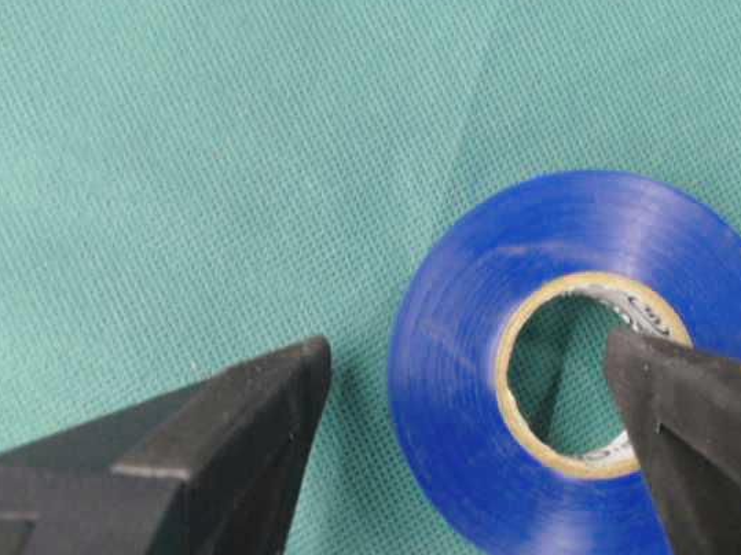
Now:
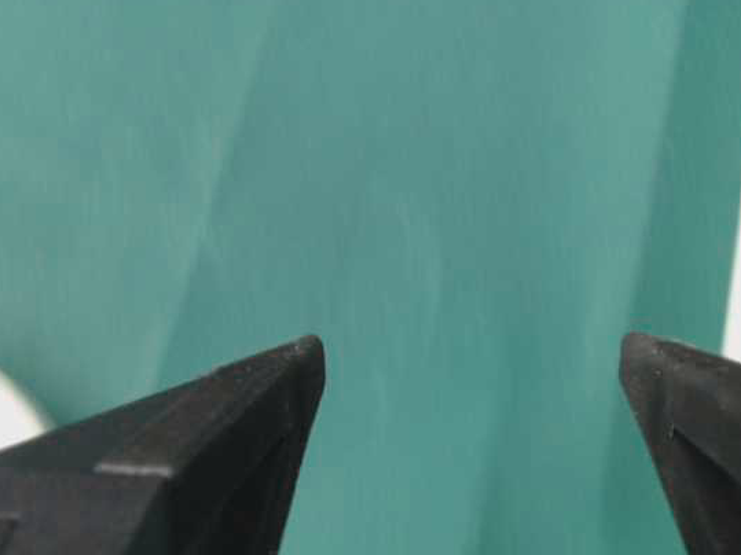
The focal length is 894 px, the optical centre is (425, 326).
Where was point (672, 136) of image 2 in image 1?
out of view
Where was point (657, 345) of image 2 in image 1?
on the gripper
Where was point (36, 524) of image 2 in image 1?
on the gripper
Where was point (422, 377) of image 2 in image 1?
hidden
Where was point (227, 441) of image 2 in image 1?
on the gripper
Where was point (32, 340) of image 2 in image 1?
hidden
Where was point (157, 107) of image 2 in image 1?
[344, 118]
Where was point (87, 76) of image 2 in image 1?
[248, 74]
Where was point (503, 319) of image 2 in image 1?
out of view
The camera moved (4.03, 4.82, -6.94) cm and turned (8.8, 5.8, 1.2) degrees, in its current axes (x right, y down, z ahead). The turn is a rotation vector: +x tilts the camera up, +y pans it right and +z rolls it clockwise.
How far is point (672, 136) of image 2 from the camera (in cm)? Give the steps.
Match in image 1: out of view, so can't triangulate
Depth by eye: about 27.7 cm
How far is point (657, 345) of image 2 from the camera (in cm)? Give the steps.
Match in image 1: it moves with the camera, so can't triangulate
Depth by eye: about 14.0 cm
